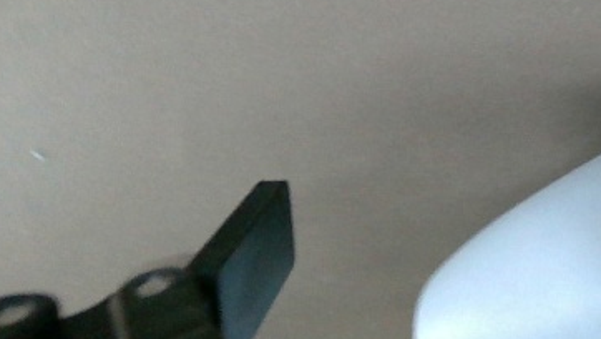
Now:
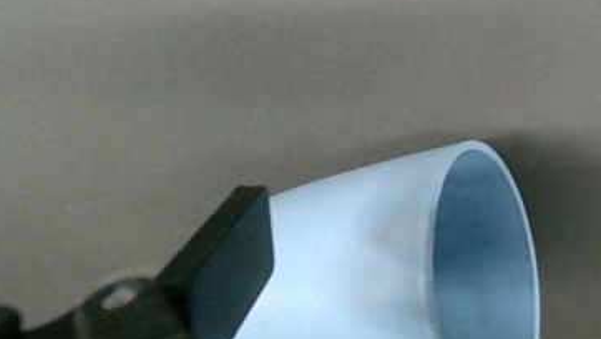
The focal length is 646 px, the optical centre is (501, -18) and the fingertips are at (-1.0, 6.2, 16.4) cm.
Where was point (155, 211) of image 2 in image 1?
[393, 267]
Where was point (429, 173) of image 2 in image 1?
out of view
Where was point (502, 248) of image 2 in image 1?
out of view
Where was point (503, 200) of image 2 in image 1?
out of view
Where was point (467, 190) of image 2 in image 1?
out of view
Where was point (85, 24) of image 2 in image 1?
[288, 108]
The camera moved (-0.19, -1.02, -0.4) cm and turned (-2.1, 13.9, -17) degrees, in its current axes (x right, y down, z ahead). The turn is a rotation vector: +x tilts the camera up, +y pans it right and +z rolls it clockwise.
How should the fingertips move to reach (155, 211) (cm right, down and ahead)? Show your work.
Same point in image 1: (393, 267)
Lens distortion: small, but the shift is too small to rely on once the turn is undone
Depth by eye: about 25.9 cm
Right of the camera: about -14.1 cm
Down from the camera: about 9.3 cm
Offset = (right, down, depth) - fingertips = (-14.1, 9.3, 25.9) - (-1.0, 6.2, 16.4) = (-13.1, 3.1, 9.5) cm
Would the fingertips close on that exact spot? no
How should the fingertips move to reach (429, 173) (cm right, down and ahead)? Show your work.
Same point in image 1: out of view, so can't triangulate
Depth by eye: about 17.8 cm
Right of the camera = (x - centre x) * depth / focal length = (429 - 501) * 17.8 / 646 = -2.0 cm
Down from the camera = (y - centre y) * depth / focal length = (173 - (-18)) * 17.8 / 646 = 5.3 cm
Offset = (right, down, depth) - fingertips = (-2.0, 5.3, 17.8) - (-1.0, 6.2, 16.4) = (-1.0, -0.9, 1.4) cm
Would the fingertips close on that exact spot? maybe
